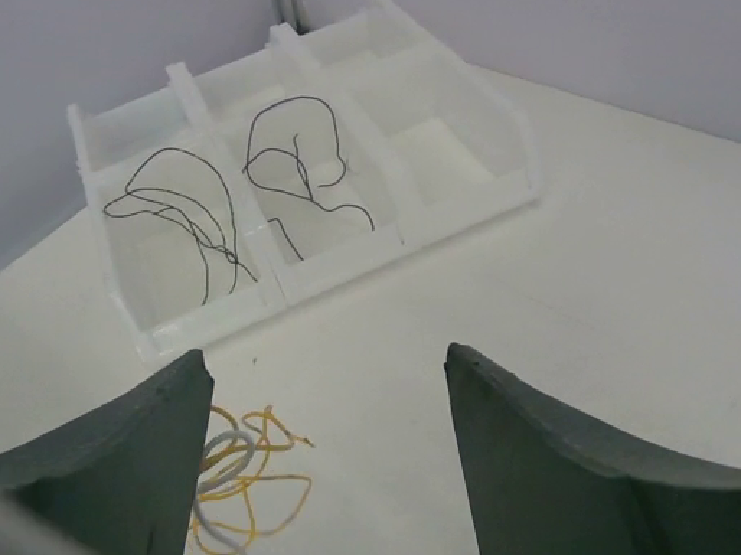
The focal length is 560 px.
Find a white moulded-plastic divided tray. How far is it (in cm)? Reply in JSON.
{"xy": [281, 172], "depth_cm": 55.3}
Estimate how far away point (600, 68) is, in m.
0.545
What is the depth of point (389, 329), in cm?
44.6
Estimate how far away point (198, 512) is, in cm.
38.3
